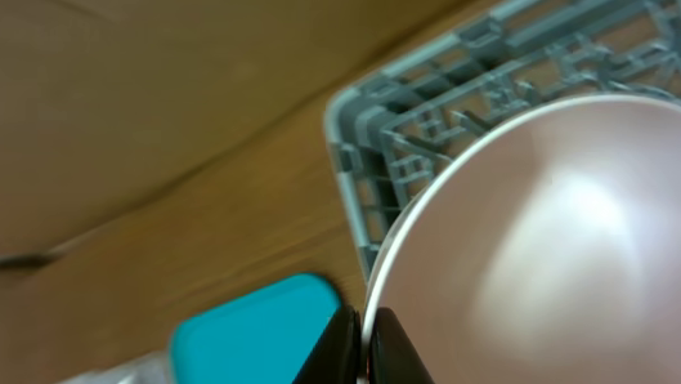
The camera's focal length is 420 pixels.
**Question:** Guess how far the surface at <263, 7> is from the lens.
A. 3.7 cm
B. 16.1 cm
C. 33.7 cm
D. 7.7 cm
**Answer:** C

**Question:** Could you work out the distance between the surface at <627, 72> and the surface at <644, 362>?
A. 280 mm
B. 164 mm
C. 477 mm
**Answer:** A

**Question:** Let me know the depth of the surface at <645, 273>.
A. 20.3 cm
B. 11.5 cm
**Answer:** B

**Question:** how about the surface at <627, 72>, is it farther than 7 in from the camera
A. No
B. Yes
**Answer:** B

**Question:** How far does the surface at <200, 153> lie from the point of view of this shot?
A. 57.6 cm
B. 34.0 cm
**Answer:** A

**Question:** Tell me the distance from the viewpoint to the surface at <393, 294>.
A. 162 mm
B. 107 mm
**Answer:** B

